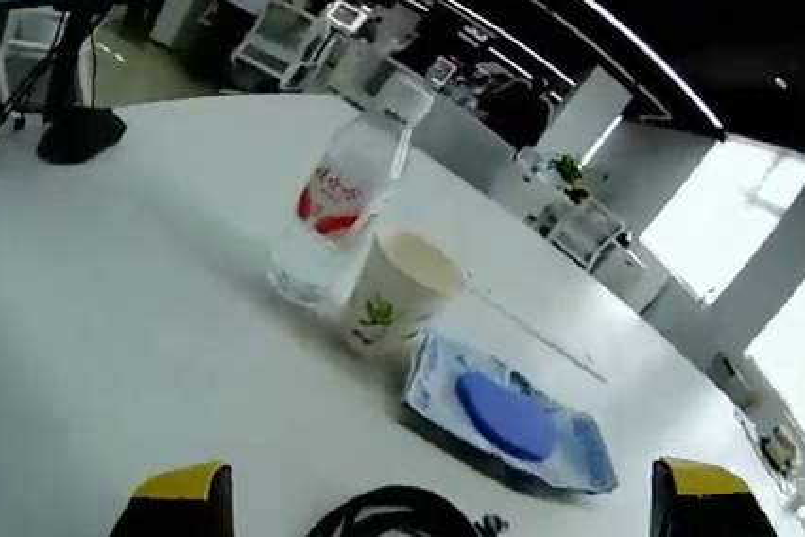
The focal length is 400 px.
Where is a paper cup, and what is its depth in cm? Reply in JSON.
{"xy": [407, 282], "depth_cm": 25.1}
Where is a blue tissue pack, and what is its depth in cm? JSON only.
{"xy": [465, 399], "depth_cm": 30.8}
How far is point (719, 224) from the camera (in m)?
3.112
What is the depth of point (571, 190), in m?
3.468
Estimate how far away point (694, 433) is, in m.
0.647
